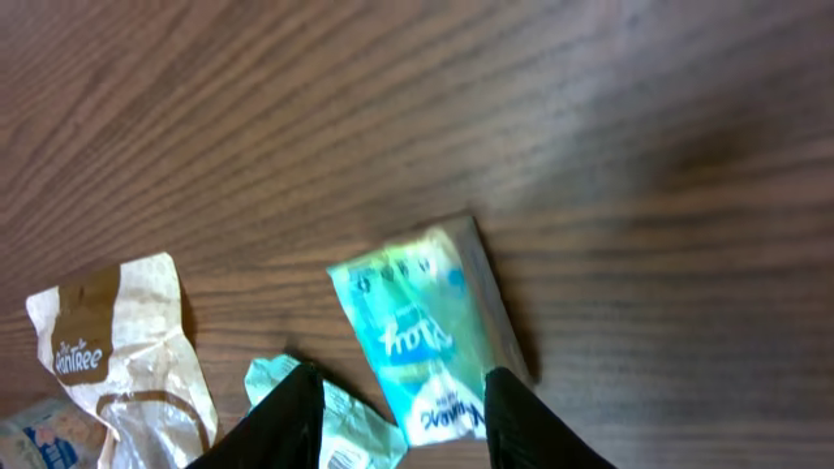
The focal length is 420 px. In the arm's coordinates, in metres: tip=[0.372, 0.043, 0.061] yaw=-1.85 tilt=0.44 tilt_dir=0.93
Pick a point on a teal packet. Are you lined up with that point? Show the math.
Teal packet: pixel (415, 288)
Going straight down, the gripper lands at: (472, 305)
Offset right in the image ≈ -0.019 m
Offset up in the image ≈ 0.004 m
Image right, in the arm's axes = (cos(yaw), sin(yaw)) = (cos(-1.85), sin(-1.85)) = (-0.276, -0.961)
Image up, in the arm's axes = (-sin(yaw), cos(yaw)) = (0.961, -0.276)
Move = offset right · image right + offset up · image up = -0.019 · (-0.276, -0.961) + 0.004 · (0.961, -0.276) = (0.009, 0.017) m
Target = tip + move = (0.372, 0.043) + (0.009, 0.017) = (0.381, 0.060) m
Distance to move = √(0.009² + 0.017²) = 0.019 m
Lined up (within 0.02 m)? 0.019 < 0.02, so yes
